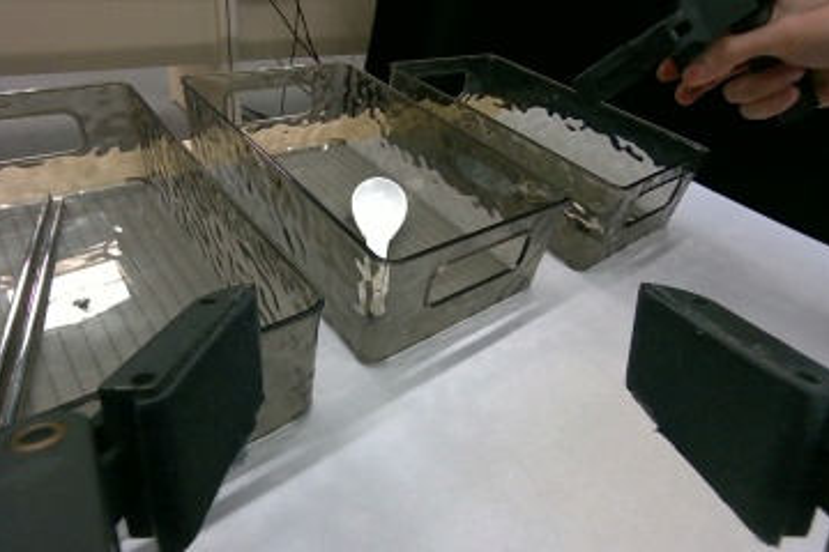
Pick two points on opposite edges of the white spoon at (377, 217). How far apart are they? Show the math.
Actual span ≈ 3.8 cm
Opposite edges: (353, 217), (404, 217)
Span in pixels = 404 − 353 = 51 px
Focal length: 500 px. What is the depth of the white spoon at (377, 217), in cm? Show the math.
Depth = focal length × actual span ÷ span in pixels = 500 × 3.8 ÷ 51 = 37.3 cm
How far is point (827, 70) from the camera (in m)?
0.313
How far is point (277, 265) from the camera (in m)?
0.237
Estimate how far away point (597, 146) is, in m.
0.501
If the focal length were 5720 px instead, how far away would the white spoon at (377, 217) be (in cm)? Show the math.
Depth = focal length × actual span ÷ span in pixels = 5720 × 3.8 ÷ 51 = 426.2 cm
